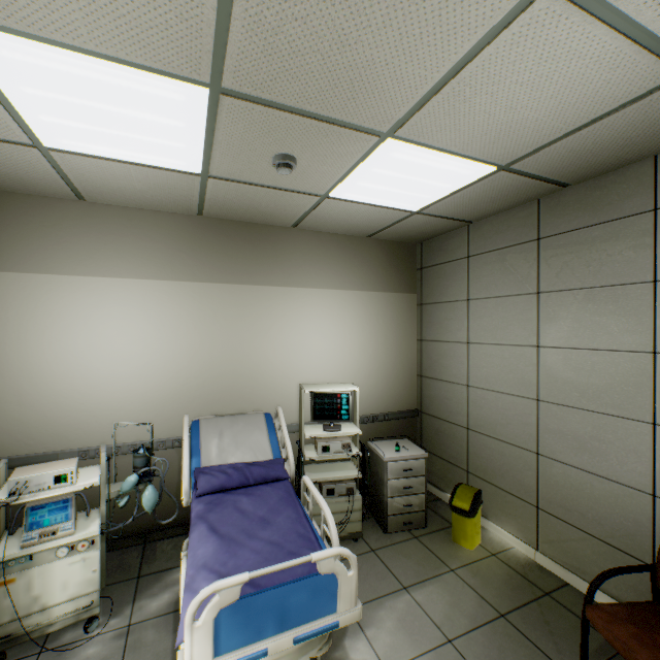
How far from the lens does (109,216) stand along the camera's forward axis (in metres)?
3.15

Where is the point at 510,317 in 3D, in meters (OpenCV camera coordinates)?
(1.78, -0.13, 3.25)

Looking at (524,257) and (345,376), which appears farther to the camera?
(345,376)

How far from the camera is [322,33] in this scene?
133 centimetres

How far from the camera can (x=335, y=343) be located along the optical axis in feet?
13.4

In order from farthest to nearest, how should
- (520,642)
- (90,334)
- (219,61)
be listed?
(90,334) > (520,642) > (219,61)

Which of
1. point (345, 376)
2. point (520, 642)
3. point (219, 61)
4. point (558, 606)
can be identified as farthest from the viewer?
point (345, 376)

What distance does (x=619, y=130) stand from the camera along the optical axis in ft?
6.46

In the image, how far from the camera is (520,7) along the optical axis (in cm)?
123

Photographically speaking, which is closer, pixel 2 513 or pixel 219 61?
pixel 219 61

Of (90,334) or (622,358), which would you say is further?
(90,334)

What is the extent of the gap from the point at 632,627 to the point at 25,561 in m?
3.65

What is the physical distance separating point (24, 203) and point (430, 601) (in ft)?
15.5

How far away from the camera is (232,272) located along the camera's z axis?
3.60m

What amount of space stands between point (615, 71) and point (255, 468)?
3250mm

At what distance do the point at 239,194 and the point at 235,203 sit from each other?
0.23 metres

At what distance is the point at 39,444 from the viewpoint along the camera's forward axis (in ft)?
9.64

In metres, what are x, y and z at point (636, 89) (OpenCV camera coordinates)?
(1.52, -1.19, 1.63)

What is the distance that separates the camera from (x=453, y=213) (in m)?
3.39

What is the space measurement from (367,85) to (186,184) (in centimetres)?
174

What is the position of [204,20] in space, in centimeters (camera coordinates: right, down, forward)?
(-48, -119, 127)

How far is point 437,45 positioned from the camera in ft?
4.54

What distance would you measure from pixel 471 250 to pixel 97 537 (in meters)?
4.23
